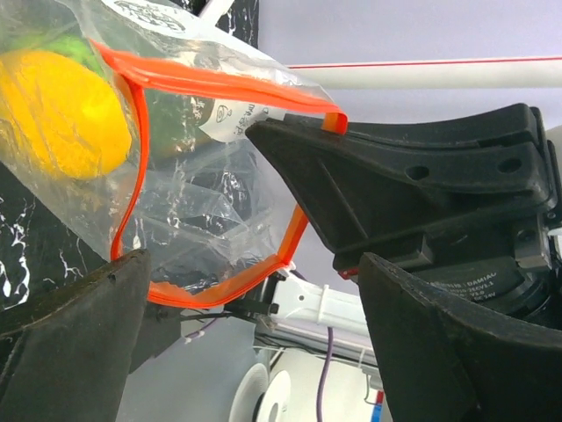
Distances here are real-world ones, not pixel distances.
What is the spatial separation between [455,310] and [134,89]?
0.13 metres

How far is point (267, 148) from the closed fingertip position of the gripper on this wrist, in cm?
6.3

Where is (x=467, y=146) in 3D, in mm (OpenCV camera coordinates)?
(79, -27, 166)

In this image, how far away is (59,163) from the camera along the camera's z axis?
0.667ft

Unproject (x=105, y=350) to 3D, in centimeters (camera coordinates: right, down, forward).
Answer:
(-5.0, 4.0, 10.4)

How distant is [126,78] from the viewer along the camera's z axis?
0.446 ft

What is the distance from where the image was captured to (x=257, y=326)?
0.88m

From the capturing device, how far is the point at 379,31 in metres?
0.68

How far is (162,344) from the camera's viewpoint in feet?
1.78

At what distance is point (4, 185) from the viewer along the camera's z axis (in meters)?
0.30

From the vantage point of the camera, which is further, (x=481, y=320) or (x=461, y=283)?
(x=461, y=283)

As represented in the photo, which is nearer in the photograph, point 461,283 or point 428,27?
point 461,283

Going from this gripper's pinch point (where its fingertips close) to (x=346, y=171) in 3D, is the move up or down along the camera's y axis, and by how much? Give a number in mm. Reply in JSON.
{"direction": "up", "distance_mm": 37}

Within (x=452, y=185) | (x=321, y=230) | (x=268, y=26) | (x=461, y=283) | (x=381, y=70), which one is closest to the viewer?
(x=452, y=185)

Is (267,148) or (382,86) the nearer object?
(267,148)

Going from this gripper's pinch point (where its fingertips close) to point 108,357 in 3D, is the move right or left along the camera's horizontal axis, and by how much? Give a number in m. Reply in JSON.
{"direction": "left", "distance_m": 0.038}

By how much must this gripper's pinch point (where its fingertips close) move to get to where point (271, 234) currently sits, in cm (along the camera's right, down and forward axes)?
(0.6, -0.5, 7.4)

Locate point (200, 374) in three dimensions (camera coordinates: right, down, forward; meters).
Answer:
(-0.144, 0.291, 0.666)

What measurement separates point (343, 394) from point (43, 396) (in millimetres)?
980

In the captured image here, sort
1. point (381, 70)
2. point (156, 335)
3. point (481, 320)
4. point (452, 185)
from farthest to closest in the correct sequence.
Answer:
point (156, 335) > point (381, 70) > point (452, 185) > point (481, 320)

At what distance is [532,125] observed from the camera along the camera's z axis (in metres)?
0.16

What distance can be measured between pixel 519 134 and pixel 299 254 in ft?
2.30

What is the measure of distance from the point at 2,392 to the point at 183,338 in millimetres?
574

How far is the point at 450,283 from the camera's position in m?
0.18

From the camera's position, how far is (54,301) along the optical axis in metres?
0.09

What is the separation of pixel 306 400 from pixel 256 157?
3.088 feet

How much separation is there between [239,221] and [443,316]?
14.6 cm
